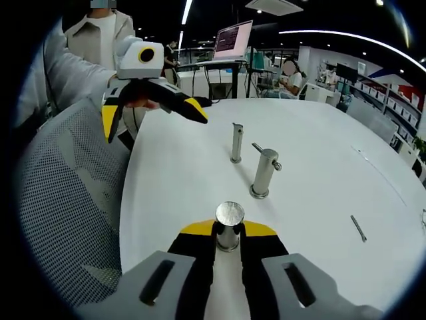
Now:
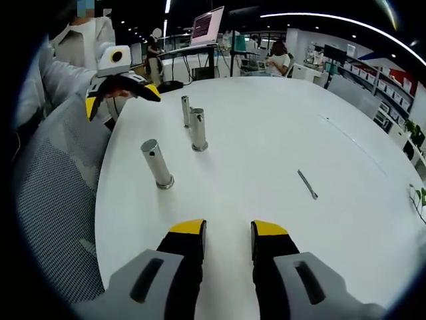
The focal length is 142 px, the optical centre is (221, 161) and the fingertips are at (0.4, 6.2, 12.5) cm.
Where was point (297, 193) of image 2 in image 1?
[348, 238]
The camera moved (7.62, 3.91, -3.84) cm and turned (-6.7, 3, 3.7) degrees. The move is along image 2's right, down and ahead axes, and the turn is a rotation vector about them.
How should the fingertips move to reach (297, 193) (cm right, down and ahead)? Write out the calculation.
Same point in image 1: (348, 238)
Lens distortion: too large to triangulate
Depth ≈ 16.4 cm
Right of the camera ≈ 10.0 cm
Down from the camera ≈ 4.3 cm
From the fingertips = (right, down, depth) − fingertips = (10.0, 4.3, 16.4) − (0.4, 6.2, 12.5) = (9.6, -1.9, 3.9) cm
Is that point where the fingertips would close? no
